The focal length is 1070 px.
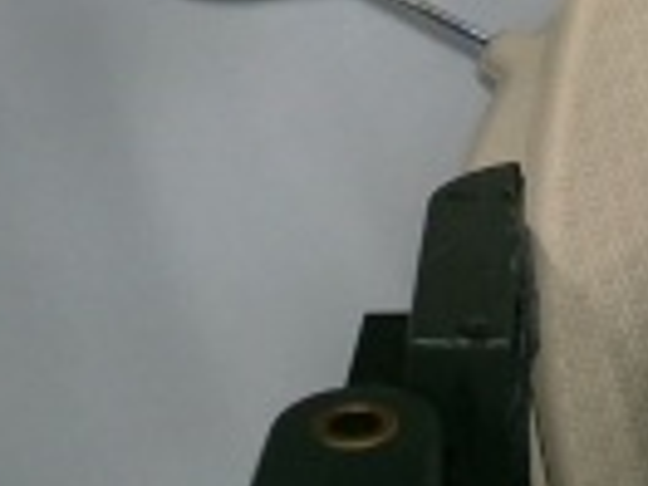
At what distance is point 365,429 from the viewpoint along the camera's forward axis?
0.219 ft

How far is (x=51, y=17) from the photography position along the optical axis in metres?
0.178

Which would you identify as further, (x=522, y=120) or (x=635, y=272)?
(x=522, y=120)

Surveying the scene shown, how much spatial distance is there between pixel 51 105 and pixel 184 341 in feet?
0.148

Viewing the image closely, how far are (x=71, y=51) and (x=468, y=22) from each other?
0.062m

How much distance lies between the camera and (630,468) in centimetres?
7.9

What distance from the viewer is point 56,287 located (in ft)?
0.512

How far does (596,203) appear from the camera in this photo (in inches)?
3.19

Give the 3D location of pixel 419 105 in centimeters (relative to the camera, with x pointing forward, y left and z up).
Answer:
(16.3, -1.5, 2.1)

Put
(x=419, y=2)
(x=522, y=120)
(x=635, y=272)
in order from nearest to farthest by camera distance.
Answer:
1. (x=635, y=272)
2. (x=522, y=120)
3. (x=419, y=2)

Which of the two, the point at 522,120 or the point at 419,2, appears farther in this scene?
the point at 419,2

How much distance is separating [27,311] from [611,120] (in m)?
0.097

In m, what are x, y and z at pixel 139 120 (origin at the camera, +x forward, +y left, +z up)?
(0.167, 0.027, 0.019)

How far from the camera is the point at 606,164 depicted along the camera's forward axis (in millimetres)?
82

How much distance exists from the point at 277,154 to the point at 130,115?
0.078ft

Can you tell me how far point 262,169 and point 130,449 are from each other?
0.143ft

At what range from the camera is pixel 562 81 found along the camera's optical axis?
3.27 inches

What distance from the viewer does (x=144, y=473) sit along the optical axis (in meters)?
0.142

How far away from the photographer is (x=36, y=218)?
161 millimetres

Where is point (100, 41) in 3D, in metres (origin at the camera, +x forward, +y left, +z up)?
(0.175, 0.034, 0.032)

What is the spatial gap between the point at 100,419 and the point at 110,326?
0.043 feet

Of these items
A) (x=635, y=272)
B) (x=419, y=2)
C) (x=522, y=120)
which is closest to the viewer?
(x=635, y=272)

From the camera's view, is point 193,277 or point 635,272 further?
point 193,277
